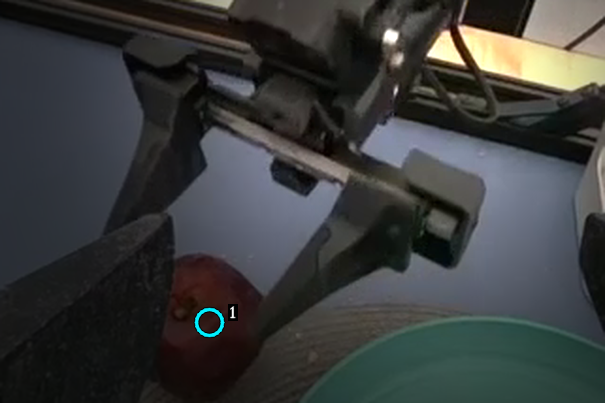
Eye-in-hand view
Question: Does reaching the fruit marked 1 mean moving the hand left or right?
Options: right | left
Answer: left

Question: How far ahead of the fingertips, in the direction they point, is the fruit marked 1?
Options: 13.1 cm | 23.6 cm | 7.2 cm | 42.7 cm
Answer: 13.1 cm

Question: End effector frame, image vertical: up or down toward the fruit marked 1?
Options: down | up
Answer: down

